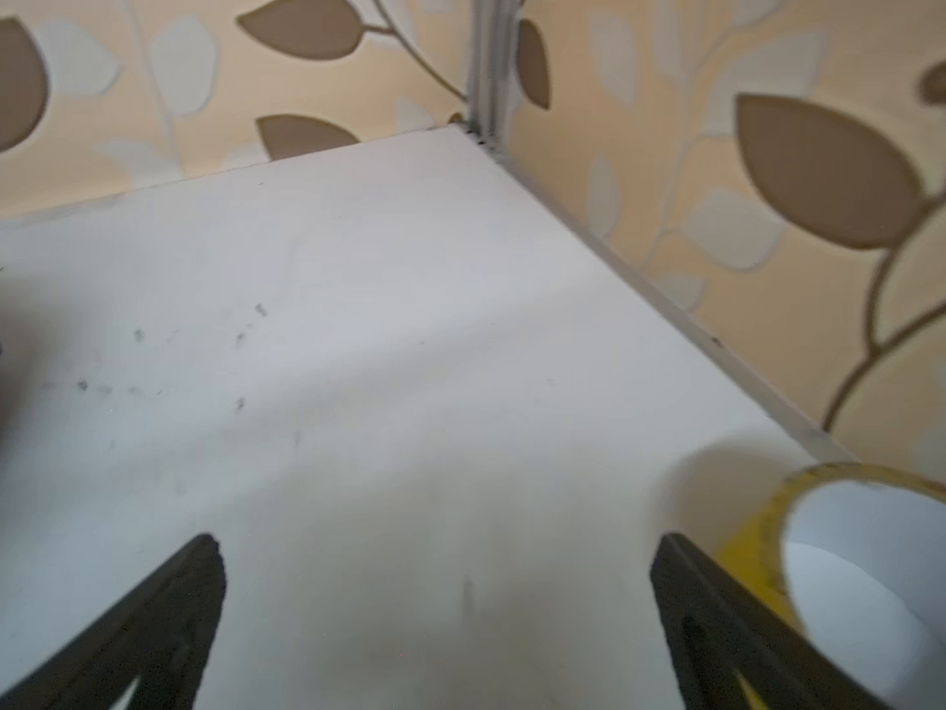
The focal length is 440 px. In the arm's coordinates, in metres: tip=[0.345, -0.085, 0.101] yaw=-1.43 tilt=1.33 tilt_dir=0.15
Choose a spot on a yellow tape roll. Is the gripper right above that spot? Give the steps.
Yellow tape roll: pixel (883, 571)
Spot straight below the gripper: (442, 675)
Error right in the picture ≈ 0.164 m
Error up in the picture ≈ 0.027 m
Picture right, in the arm's axes = (cos(yaw), sin(yaw)) = (cos(-1.43), sin(-1.43)) = (0.140, -0.990)
Picture up, in the arm's axes = (-sin(yaw), cos(yaw)) = (0.990, 0.140)
Move = error right · picture right + error up · picture up = 0.164 · (0.140, -0.990) + 0.027 · (0.990, 0.140) = (0.050, -0.159) m
Target = tip + move = (0.345, -0.085) + (0.050, -0.159) = (0.395, -0.244) m
Length of the move = √(0.050² + (-0.159)²) = 0.167 m
Lined up (within 0.02 m)? 0.167 ≥ 0.02, so no
